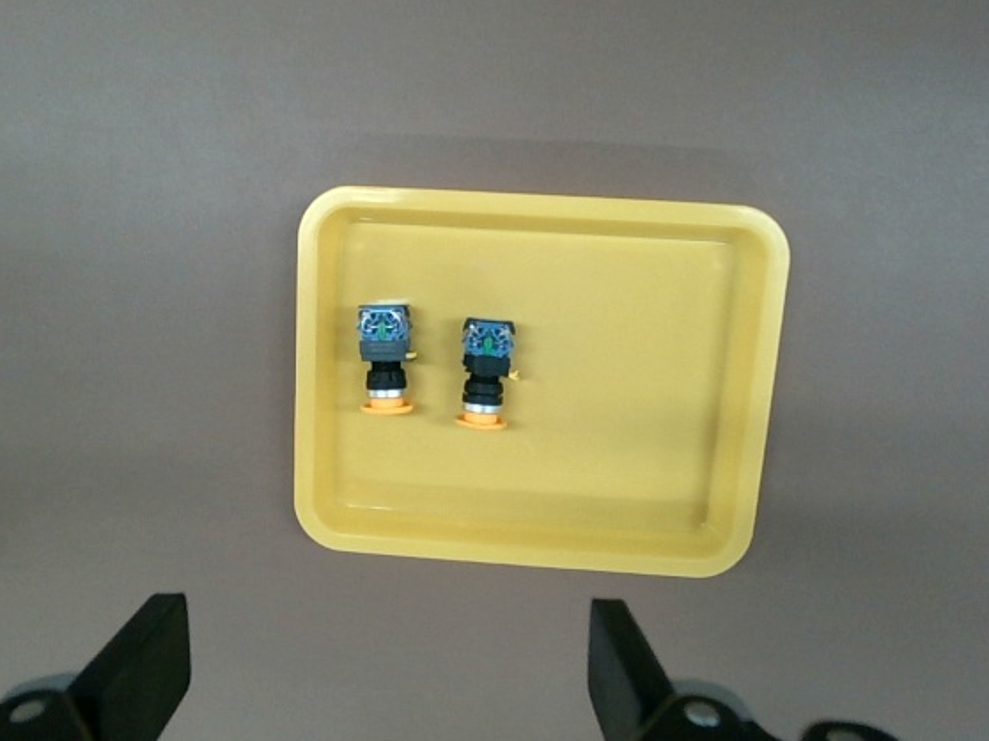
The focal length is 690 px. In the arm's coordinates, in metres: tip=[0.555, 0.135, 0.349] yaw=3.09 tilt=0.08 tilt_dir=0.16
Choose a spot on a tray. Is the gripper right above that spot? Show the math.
Tray: at (644, 305)
Going straight down, the gripper lands at: (461, 383)
Error right in the image ≈ 0.132 m
Error up in the image ≈ 0.056 m
Image right, in the arm's axes = (cos(yaw), sin(yaw)) = (cos(3.09), sin(3.09)) = (-0.999, 0.052)
Image up, in the arm's axes = (-sin(yaw), cos(yaw)) = (-0.052, -0.999)
Move = error right * image right + error up * image up = 0.132 * (-0.999, 0.052) + 0.056 * (-0.052, -0.999) = (-0.135, -0.049) m
New position = tip + move = (0.555, 0.135) + (-0.135, -0.049) = (0.420, 0.086) m
Length of the move = sqrt((-0.135)^2 + (-0.049)^2) = 0.144 m
Lined up (within 0.02 m)? 0.144 >= 0.02, so no
